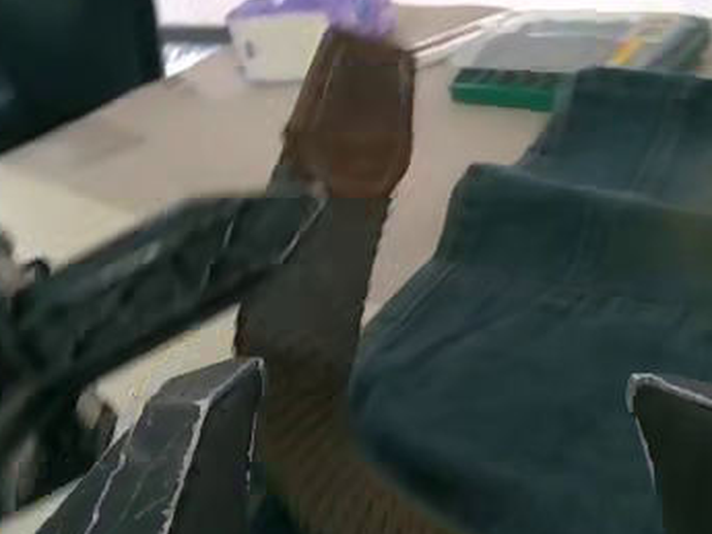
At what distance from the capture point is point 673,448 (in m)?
0.092

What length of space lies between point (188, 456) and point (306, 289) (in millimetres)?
116

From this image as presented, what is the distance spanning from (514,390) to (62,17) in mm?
846

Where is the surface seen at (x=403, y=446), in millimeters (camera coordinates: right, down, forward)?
(17, 65, 289)

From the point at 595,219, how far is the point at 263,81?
40.7cm

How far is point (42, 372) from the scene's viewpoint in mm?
176

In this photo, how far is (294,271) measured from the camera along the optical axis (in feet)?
0.622

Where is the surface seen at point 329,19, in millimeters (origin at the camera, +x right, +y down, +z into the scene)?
(-20, -194, 649)

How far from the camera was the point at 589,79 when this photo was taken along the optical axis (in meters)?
0.485

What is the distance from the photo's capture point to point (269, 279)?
0.185 m

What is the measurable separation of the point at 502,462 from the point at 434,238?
0.555ft

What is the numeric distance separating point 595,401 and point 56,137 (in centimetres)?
57.9

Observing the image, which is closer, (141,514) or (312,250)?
(141,514)

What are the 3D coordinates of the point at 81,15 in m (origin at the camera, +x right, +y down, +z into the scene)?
(-0.315, -0.288, 0.958)

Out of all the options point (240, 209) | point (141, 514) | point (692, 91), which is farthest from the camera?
point (692, 91)

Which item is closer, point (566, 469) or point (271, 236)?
point (271, 236)

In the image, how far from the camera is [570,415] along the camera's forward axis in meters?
0.283

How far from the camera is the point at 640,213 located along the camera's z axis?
36.5 cm

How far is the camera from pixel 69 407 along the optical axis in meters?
0.183

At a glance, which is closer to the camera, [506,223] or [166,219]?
[166,219]

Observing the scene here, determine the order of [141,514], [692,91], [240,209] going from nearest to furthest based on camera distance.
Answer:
[141,514]
[240,209]
[692,91]

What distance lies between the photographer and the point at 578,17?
0.609 meters

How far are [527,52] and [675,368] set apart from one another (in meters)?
0.335
